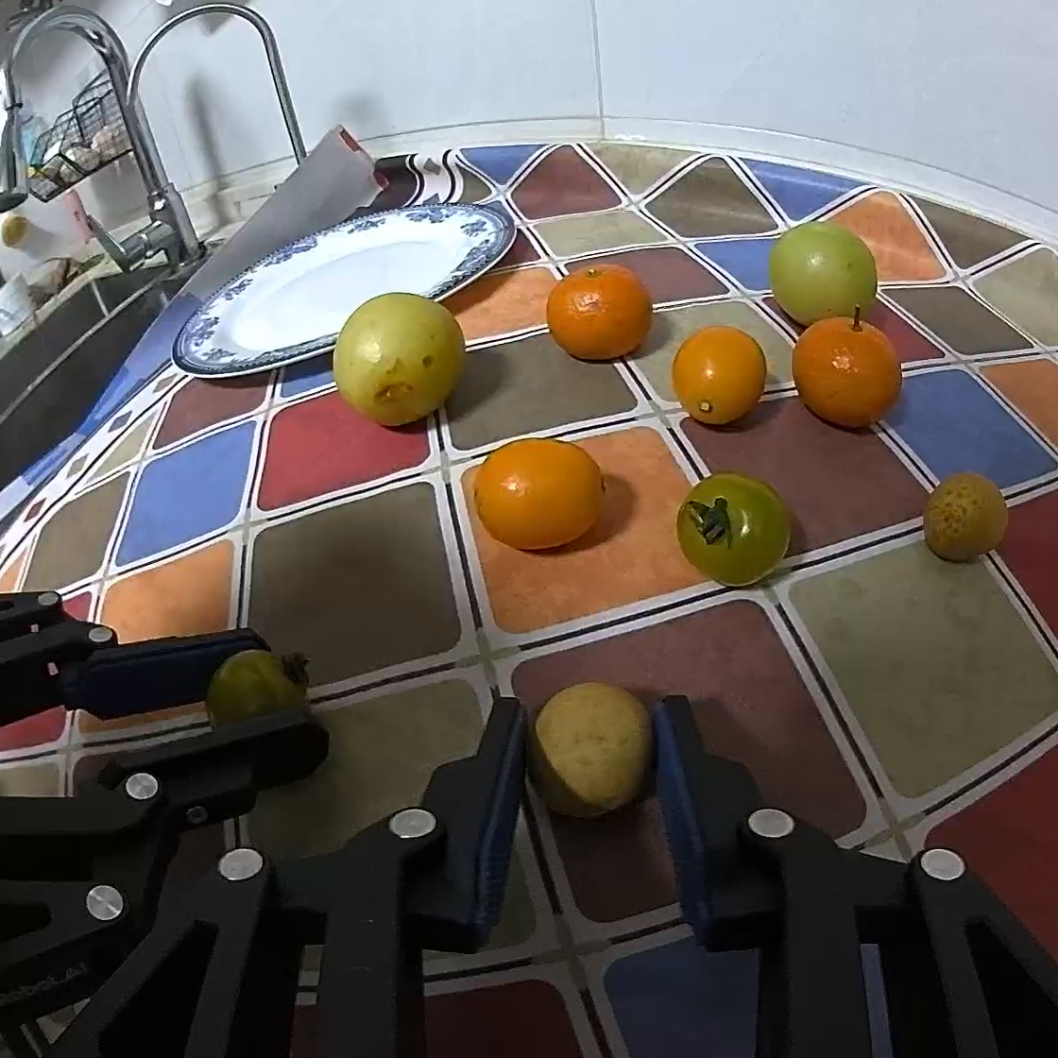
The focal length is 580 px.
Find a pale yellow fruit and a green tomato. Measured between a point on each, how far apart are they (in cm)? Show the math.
Pale yellow fruit: pixel (588, 748), depth ≈ 10.8 cm
Green tomato: pixel (730, 522), depth ≈ 13.9 cm
Difference in the image plane ≈ 5.7 cm
Depth difference = 13.9 - 10.8 = 3.1 cm
Distance = √(difference in the image plane² + depth difference²) = √(5.7² + 3.1²) = 6.5 cm
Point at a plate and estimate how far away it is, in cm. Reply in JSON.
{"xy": [289, 305], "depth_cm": 29.9}
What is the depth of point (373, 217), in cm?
36.3
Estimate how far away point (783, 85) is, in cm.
26.7
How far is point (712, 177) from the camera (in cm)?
31.2
